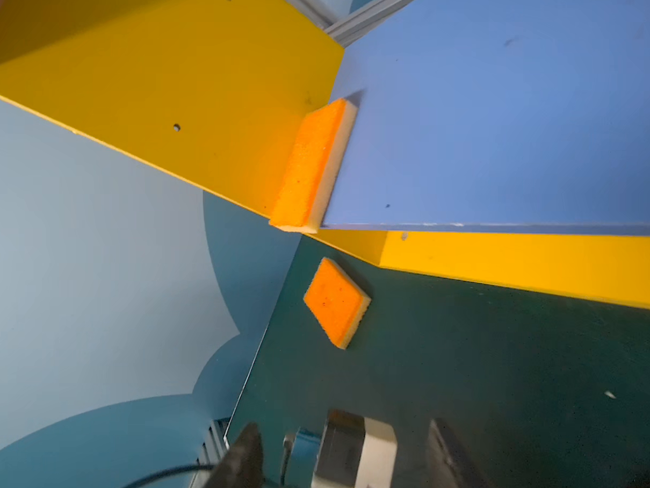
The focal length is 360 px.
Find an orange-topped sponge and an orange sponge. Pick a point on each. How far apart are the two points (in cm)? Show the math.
Orange-topped sponge: pixel (336, 300), depth ≈ 48.2 cm
Orange sponge: pixel (325, 129), depth ≈ 33.3 cm
Difference in the image plane ≈ 17.3 cm
Depth difference = 48.2 - 33.3 = 14.9 cm
Distance = √(difference in the image plane² + depth difference²) = √(17.3² + 14.9²) = 22.8 cm
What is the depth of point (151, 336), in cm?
62.6
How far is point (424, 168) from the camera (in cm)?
23.9
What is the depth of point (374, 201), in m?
0.270
